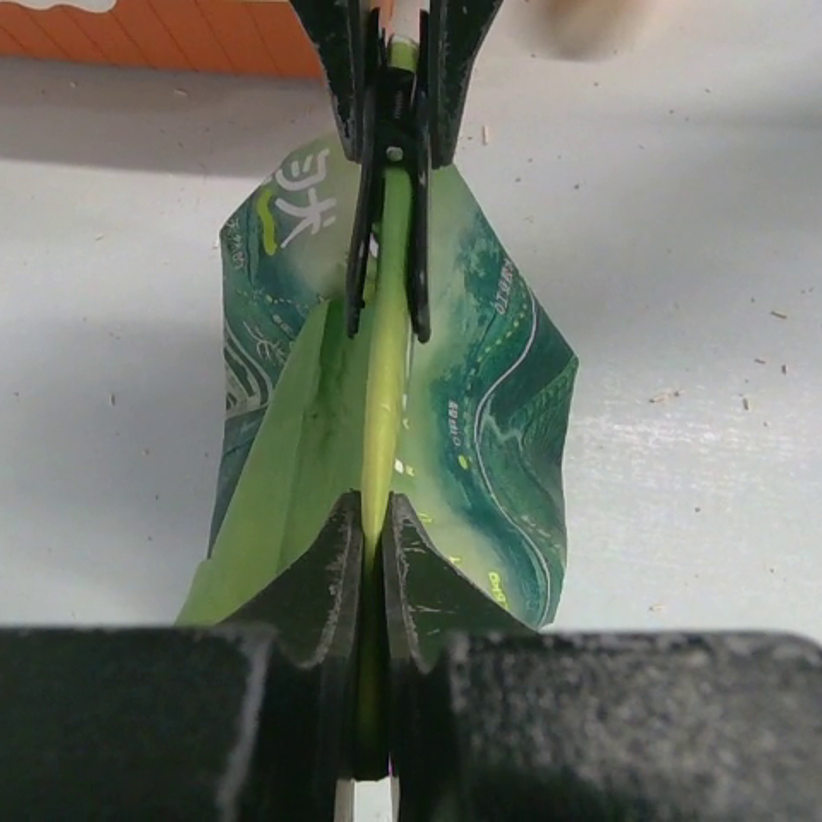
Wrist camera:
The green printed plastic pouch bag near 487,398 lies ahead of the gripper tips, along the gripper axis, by 2.7 in.
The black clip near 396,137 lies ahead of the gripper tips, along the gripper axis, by 3.1 in.
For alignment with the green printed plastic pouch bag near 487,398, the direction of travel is right.
